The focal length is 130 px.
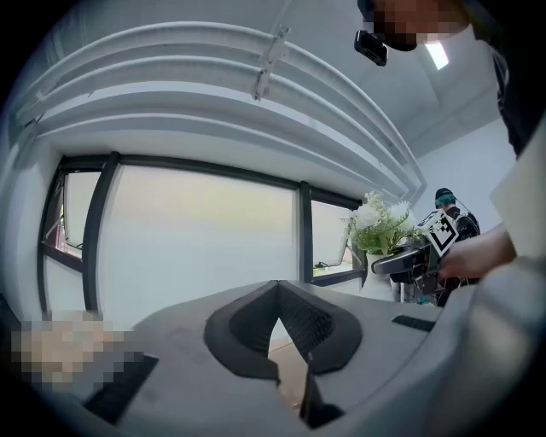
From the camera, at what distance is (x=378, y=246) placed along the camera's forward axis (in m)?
0.215

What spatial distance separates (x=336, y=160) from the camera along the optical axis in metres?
1.058

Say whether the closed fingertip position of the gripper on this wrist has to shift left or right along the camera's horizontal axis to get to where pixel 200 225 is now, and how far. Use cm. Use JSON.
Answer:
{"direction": "left", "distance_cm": 52.0}

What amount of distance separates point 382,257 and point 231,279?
86.6cm

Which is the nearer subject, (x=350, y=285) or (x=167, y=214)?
(x=167, y=214)

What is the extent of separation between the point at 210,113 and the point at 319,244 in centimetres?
149.5

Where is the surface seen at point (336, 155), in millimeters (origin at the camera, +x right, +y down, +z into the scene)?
(561, -571, 1049)

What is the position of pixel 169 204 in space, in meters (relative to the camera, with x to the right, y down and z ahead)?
(-0.731, -0.095, 0.746)

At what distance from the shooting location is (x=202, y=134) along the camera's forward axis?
0.594 metres

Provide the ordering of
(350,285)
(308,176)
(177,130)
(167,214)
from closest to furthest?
(177,130)
(167,214)
(308,176)
(350,285)

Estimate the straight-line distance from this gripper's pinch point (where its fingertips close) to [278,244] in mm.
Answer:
917

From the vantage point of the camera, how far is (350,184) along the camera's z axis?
112.9 cm

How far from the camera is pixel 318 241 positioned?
4.393 feet

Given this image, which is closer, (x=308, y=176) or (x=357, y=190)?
(x=308, y=176)

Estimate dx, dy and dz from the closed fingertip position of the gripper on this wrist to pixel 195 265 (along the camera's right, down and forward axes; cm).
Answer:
(-52.9, 25.5, 63.4)

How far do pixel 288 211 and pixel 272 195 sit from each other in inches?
7.84

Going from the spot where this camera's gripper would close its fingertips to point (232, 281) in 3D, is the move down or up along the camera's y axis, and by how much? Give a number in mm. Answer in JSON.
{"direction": "down", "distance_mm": 383}

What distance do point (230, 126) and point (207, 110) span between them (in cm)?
21.0

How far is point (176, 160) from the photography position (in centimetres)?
76.2

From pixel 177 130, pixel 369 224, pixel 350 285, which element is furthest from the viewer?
pixel 350 285

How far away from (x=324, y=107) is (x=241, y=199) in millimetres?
847

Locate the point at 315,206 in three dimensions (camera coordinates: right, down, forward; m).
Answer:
(0.429, -0.119, 1.343)

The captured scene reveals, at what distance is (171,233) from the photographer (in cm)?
71.8

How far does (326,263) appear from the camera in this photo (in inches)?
54.23

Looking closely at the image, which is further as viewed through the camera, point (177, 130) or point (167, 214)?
point (167, 214)

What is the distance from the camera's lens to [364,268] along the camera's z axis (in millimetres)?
1284

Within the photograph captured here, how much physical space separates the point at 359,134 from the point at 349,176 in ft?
1.208
